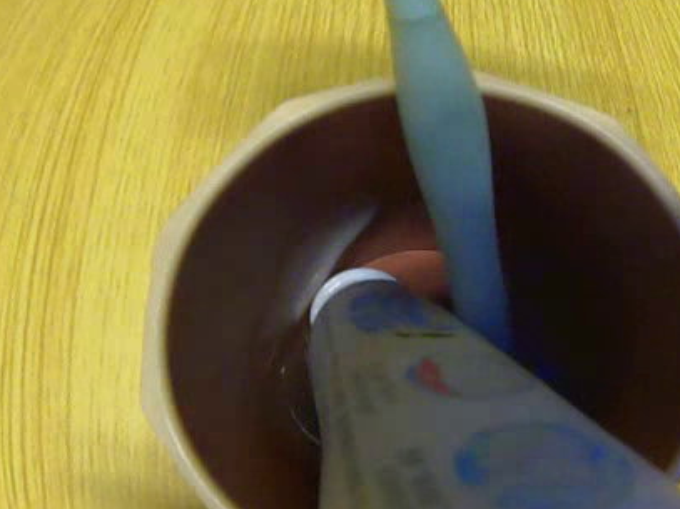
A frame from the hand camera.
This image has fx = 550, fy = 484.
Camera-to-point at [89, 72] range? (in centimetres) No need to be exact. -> 23cm
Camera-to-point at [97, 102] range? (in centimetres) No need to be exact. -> 22cm
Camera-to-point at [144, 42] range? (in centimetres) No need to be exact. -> 23cm
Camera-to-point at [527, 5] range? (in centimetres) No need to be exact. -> 22cm
